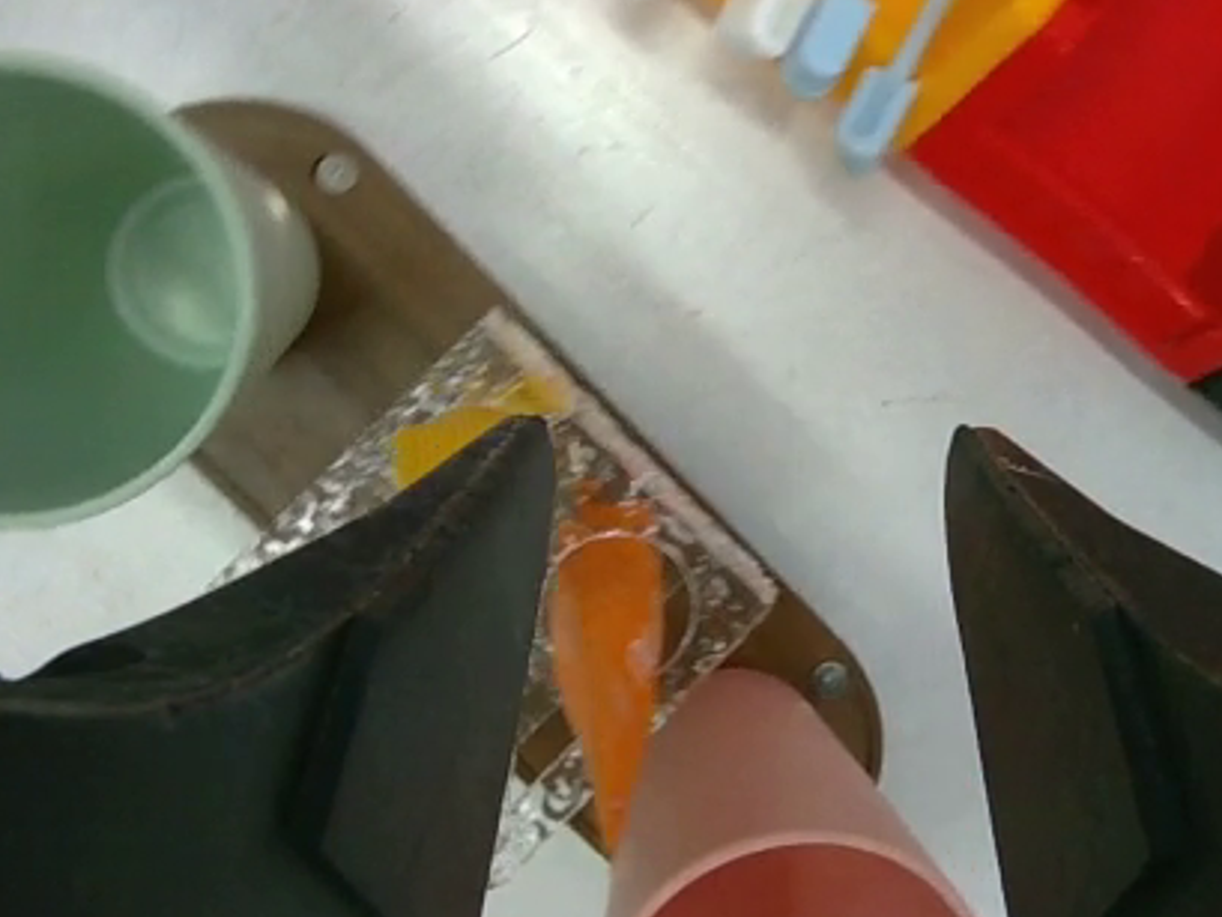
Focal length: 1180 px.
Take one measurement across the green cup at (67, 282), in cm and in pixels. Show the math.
Actual size ≈ 8.4 cm
Opposite edges: (67, 64), (67, 518)
Size in the image = 518 - 64 = 454 px
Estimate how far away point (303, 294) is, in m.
0.31
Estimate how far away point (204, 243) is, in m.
0.34
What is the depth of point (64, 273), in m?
0.30
